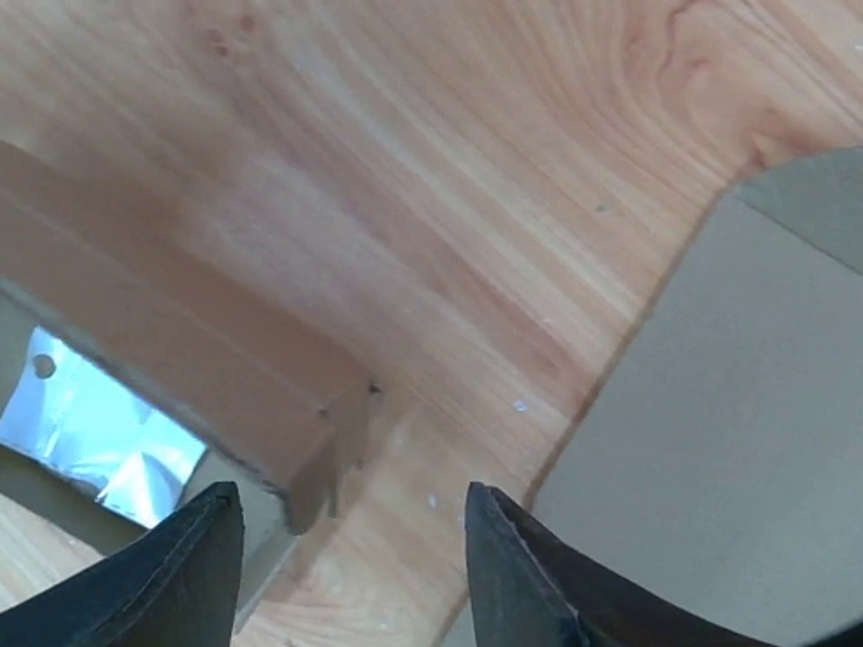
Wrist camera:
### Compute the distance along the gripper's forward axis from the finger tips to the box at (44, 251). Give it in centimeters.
2.6 cm

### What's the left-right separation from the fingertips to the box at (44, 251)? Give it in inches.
Left 1.9 in

